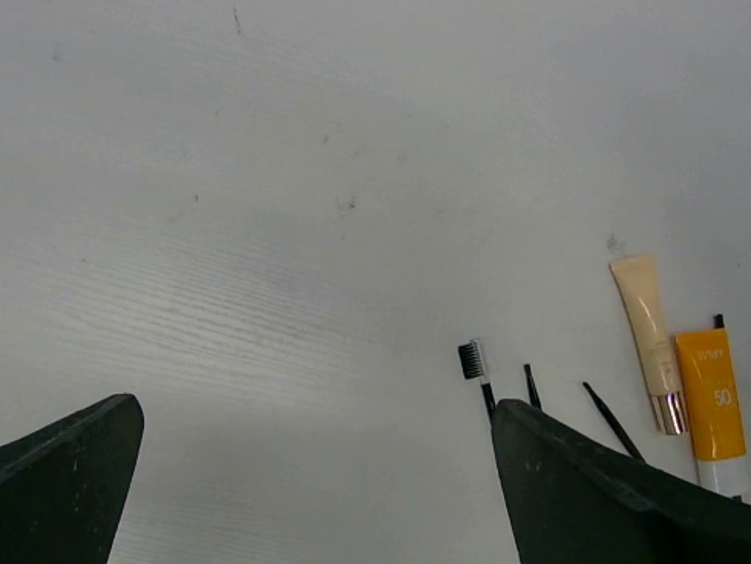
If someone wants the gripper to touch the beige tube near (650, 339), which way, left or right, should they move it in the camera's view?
Right
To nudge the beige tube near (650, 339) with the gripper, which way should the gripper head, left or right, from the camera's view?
Right
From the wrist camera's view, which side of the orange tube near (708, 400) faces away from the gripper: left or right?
Right
